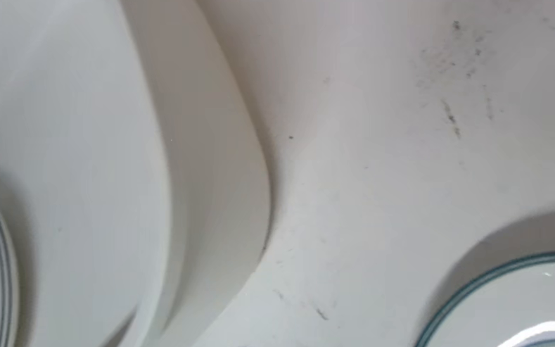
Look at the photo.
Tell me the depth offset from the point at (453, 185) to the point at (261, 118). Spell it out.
Three inches.
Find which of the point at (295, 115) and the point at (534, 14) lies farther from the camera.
The point at (295, 115).
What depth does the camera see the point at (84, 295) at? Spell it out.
Seventeen inches.
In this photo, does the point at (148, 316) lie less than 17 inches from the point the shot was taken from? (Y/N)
Y.
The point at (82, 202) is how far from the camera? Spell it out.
Seventeen inches.
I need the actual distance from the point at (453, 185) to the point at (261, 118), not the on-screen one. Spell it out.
Five inches.
